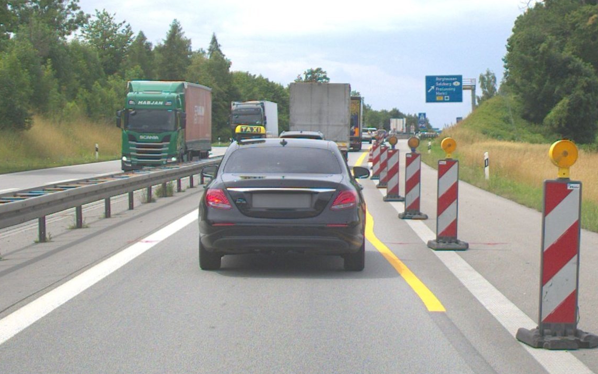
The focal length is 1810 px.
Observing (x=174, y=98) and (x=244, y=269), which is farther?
(x=174, y=98)

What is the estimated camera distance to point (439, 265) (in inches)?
835

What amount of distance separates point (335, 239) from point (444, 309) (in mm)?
2578

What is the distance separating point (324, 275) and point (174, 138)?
5887 centimetres

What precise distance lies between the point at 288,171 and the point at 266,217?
1.67 feet

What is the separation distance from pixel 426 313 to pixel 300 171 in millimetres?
3214

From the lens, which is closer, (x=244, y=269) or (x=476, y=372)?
(x=476, y=372)

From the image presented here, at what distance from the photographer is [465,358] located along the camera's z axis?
12457 millimetres

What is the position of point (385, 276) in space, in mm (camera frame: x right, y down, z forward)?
(937, 956, 19502)

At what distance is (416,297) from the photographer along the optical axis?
17.1 metres

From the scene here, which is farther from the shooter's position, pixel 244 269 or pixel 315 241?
pixel 244 269

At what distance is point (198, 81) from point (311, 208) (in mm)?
61657

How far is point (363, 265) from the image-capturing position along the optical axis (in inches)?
752

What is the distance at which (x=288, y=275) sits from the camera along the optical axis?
1945 cm

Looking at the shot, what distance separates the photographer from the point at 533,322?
14851mm

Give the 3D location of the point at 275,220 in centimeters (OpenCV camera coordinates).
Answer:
(-24, 34, 1825)

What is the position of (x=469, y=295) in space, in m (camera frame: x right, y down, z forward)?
(1.62, 1.03, 17.24)

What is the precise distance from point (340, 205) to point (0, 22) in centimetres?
6254

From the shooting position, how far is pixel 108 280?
18.5 meters

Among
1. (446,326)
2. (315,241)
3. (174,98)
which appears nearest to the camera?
(446,326)

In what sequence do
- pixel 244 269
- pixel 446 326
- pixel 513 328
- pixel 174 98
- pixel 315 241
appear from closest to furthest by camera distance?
pixel 513 328
pixel 446 326
pixel 315 241
pixel 244 269
pixel 174 98

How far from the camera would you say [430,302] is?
16380 millimetres

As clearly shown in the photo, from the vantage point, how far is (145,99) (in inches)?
3078
